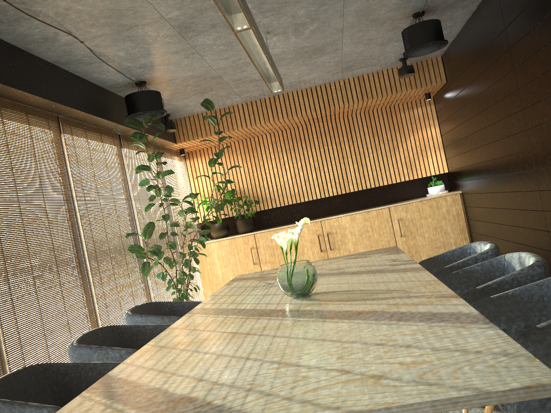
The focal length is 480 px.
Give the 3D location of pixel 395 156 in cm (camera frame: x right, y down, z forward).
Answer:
(231, -96, 915)

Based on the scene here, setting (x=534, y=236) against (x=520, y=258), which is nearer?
(x=520, y=258)

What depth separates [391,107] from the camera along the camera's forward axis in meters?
8.95

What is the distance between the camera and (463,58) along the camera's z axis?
21.8 ft

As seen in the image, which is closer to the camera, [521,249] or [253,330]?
[253,330]

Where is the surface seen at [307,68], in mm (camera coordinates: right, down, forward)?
(463, -1994, 6894)

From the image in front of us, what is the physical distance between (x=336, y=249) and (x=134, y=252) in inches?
148

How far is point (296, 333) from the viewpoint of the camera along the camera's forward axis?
95.6 inches

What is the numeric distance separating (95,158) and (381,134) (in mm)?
5456

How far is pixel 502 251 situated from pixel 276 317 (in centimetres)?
496

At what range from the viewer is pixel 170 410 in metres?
1.72

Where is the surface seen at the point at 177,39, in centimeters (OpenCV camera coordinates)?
(-100, -172, 491)

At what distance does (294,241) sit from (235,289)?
1246 mm

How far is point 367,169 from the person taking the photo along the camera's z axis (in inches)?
363

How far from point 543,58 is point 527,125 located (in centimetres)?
82

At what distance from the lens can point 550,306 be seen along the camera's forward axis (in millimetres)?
2575

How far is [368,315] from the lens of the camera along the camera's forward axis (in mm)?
2492

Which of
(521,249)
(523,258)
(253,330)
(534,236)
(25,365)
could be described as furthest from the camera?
(521,249)

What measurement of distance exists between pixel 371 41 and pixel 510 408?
514cm

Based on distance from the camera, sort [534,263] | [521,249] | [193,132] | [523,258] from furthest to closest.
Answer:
[193,132] > [521,249] > [523,258] > [534,263]

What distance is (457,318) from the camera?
6.96 ft

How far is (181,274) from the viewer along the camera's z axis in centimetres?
737

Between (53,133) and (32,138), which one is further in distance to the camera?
(53,133)
